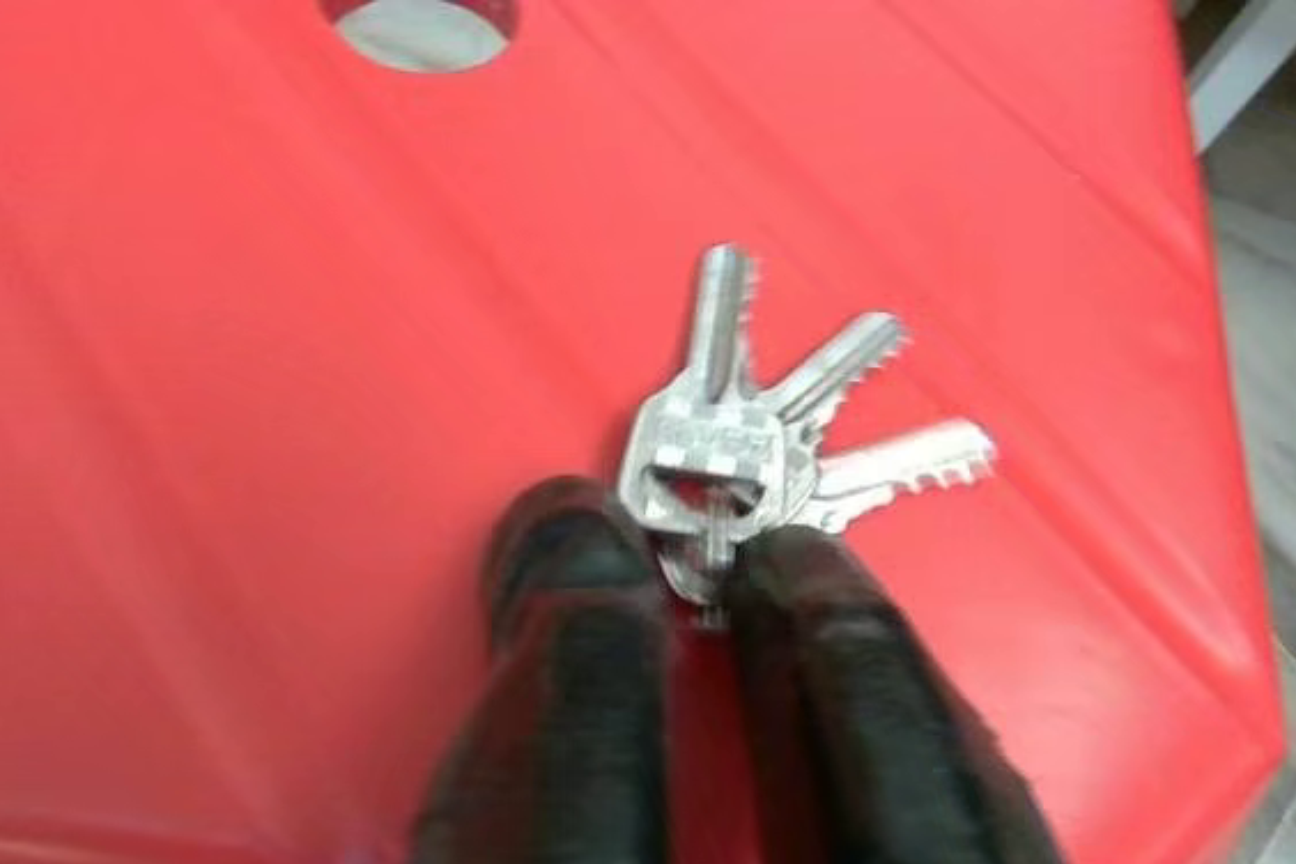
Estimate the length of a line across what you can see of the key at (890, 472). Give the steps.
Actual span ≈ 2.6 cm
Opposite edges: (802, 506), (987, 435)
Span in pixels = √((987 − 802)² + (506 − 435)²) = 198 px
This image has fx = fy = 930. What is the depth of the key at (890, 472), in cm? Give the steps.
Distance = focal length × actual span ÷ span in pixels = 930 × 2.6 ÷ 198 = 12.2 cm
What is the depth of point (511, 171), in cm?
12.1
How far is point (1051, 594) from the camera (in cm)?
11.7
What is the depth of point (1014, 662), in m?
0.120
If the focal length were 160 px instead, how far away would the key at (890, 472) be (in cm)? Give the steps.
Distance = focal length × actual span ÷ span in pixels = 160 × 2.6 ÷ 198 = 2.1 cm
